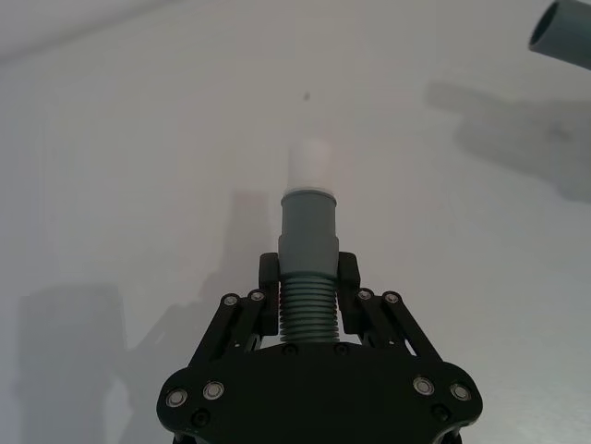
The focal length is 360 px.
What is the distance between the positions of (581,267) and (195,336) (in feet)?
0.860

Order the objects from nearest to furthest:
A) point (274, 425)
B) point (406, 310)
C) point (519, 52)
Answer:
point (274, 425), point (406, 310), point (519, 52)

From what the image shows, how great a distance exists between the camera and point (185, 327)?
0.220m

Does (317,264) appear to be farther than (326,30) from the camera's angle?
No

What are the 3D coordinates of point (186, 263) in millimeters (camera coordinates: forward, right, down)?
(239, -71, 26)

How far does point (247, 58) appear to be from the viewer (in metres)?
0.339

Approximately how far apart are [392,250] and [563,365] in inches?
4.75

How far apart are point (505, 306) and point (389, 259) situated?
80mm

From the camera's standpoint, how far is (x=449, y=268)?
246 millimetres

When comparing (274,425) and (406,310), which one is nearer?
(274,425)

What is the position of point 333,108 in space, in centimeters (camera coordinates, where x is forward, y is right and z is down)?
(30.8, 3.3, -9.7)

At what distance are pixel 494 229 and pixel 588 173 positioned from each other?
10.4cm

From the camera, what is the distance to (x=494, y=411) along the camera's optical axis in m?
0.205

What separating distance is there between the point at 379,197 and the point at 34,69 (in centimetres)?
32.1

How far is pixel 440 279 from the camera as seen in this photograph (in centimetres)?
24.2

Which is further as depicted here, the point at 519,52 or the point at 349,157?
the point at 519,52

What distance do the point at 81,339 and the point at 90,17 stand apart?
29.0cm

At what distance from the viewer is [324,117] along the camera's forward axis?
303 millimetres

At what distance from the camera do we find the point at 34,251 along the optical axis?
242mm

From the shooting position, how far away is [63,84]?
1.057 feet

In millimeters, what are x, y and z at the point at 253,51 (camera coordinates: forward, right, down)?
(345, -39, -164)

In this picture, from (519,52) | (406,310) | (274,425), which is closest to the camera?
(274,425)

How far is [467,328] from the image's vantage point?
227 millimetres
